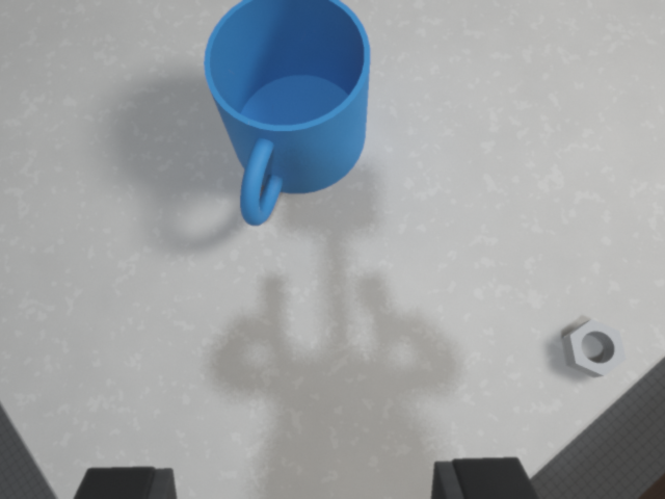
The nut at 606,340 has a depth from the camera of 31.8 cm.
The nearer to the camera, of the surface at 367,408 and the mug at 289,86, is the surface at 367,408.
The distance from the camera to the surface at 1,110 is 37.8 cm.
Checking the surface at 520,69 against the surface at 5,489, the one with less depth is the surface at 520,69.
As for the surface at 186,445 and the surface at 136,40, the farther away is the surface at 136,40.
